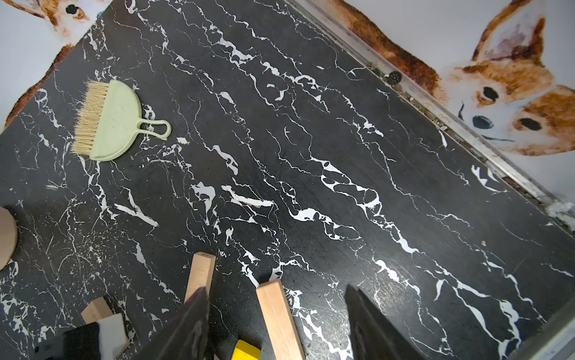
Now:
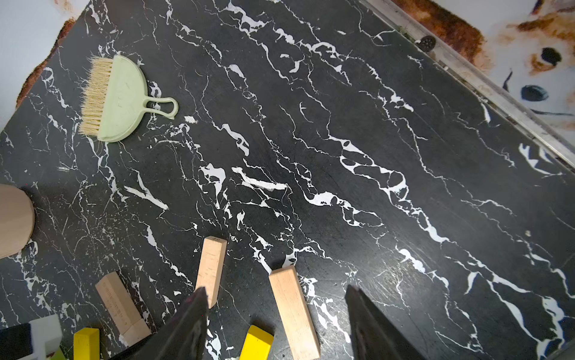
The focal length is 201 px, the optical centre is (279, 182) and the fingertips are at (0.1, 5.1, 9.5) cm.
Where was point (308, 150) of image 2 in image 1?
[292, 170]
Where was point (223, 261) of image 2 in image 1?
[211, 276]
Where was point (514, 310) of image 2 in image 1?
[477, 314]
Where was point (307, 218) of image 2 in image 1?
[292, 233]
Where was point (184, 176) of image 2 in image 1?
[175, 193]
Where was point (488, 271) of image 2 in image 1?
[453, 279]
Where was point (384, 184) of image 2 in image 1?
[360, 200]
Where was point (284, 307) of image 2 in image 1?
[270, 320]
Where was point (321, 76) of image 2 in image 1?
[303, 104]
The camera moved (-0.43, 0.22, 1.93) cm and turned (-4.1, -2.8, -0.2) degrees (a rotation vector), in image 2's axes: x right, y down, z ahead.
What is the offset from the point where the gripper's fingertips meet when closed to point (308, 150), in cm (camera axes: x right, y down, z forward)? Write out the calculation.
Same point in image 1: (292, 170)
Lens distortion: small
Without the rotation = (292, 170) rotated by (4.1, 2.8, 0.2) degrees = (302, 155)
Disparity in x = 302 − 308 = -6 px, too small to triangulate
Estimated depth ≈ 23.7 cm
Right of the camera ≈ 3.5 cm
Down from the camera ≈ -3.5 cm
From the fingertips = (right, down, depth) − fingertips = (3.5, -3.5, 23.7) − (0.1, 5.1, 9.5) = (3.4, -8.6, 14.2) cm
Between the fingers? no
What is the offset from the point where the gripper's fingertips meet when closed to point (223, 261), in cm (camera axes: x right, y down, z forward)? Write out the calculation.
Same point in image 1: (211, 276)
Lens distortion: small
Without the rotation = (211, 276) rotated by (4.1, 2.8, 0.2) degrees = (223, 258)
Disparity in y = 258 − 261 = -3 px, too small to triangulate
Estimated depth ≈ 25.2 cm
Right of the camera ≈ -7.0 cm
Down from the camera ≈ 9.2 cm
From the fingertips = (right, down, depth) − fingertips = (-7.0, 9.2, 25.2) − (0.1, 5.1, 9.5) = (-7.1, 4.1, 15.7) cm
Between the fingers? no
